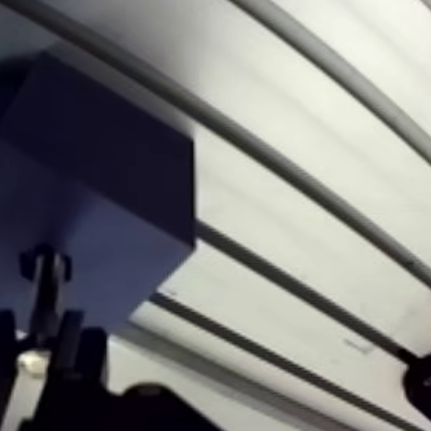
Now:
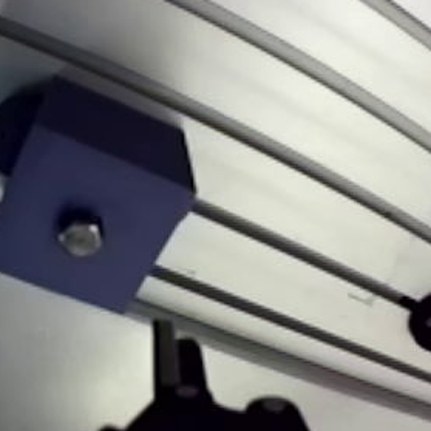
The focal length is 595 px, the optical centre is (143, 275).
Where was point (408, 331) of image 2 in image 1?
[401, 386]
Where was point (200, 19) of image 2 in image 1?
[236, 8]
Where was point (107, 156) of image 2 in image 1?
[85, 187]
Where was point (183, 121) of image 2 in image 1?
[193, 128]
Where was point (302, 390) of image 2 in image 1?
[274, 426]
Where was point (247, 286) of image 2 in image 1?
[235, 317]
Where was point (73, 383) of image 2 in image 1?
[24, 385]
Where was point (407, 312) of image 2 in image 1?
[404, 367]
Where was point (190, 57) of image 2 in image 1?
[215, 54]
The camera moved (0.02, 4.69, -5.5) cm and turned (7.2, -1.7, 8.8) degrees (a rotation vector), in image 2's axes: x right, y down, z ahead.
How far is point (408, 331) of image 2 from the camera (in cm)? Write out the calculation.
Match in image 1: (401, 386)
Lens distortion: too large to triangulate
Estimated depth ≈ 38.7 cm
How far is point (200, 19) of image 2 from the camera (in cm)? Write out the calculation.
Match in image 1: (236, 8)
Lens distortion: too large to triangulate
Estimated depth ≈ 27.0 cm
